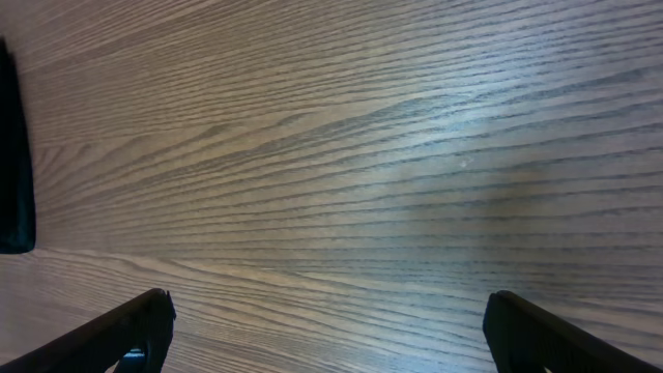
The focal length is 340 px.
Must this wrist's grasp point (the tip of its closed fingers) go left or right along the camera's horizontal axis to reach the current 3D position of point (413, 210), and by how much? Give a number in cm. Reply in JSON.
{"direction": "right", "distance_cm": 5.5}

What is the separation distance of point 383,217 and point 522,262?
0.281ft

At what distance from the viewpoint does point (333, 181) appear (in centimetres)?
24.0

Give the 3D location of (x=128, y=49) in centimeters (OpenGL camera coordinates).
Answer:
(-18.7, 12.7, -31.2)

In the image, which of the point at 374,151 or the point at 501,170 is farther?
the point at 374,151

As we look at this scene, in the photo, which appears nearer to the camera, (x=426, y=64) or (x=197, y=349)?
(x=426, y=64)

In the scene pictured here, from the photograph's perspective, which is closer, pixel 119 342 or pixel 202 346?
pixel 119 342

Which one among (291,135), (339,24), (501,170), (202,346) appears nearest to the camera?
(501,170)

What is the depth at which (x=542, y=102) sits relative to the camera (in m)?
0.181

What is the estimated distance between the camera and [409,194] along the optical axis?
217 mm

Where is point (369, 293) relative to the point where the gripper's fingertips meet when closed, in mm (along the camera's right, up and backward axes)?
(29, -42, -143)

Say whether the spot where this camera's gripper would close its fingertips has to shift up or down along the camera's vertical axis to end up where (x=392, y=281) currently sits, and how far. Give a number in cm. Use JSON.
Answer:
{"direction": "down", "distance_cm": 3.1}

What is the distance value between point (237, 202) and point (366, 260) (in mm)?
117

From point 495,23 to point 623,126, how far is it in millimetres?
84

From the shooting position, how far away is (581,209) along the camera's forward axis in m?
0.179

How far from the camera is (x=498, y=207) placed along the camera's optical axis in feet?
0.644

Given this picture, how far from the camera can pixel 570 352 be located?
0.205ft

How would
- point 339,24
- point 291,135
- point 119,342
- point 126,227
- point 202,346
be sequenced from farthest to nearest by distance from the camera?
point 126,227
point 202,346
point 291,135
point 339,24
point 119,342

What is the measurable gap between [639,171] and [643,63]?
5.2 cm

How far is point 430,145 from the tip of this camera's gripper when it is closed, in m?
0.143

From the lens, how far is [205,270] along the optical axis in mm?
304

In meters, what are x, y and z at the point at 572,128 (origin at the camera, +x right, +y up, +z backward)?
(0.130, 0.030, -0.177)

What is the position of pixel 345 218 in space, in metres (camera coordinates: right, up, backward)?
(0.012, -0.023, -0.239)

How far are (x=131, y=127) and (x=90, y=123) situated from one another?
2.53 inches

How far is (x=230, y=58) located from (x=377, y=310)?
22.1 centimetres

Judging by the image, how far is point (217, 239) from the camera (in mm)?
293

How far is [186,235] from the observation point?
0.308 metres
